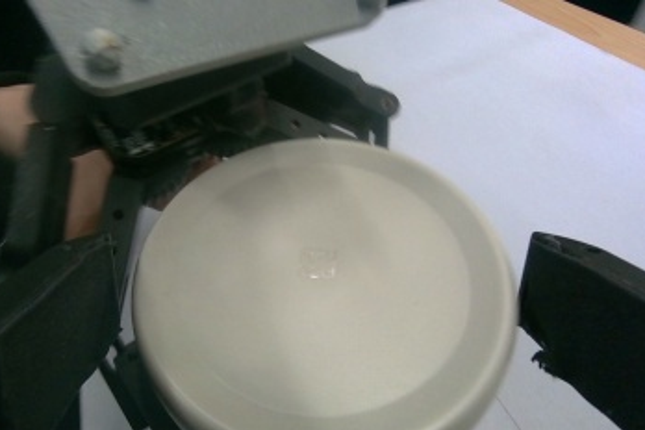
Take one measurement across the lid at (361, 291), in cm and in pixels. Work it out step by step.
Actual span ≈ 7.4 cm
Edges: (136, 291), (512, 291)
Span in the image = 512 - 136 = 376 px
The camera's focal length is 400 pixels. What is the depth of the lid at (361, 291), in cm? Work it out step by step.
Distance = focal length · actual span / span in the image = 400 · 7.4 / 376 = 7.9 cm
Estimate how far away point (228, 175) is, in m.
0.097
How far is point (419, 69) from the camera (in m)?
0.392
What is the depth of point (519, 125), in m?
0.328
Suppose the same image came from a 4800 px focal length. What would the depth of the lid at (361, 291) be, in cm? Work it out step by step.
Distance = focal length · actual span / span in the image = 4800 · 7.4 / 376 = 94.5 cm
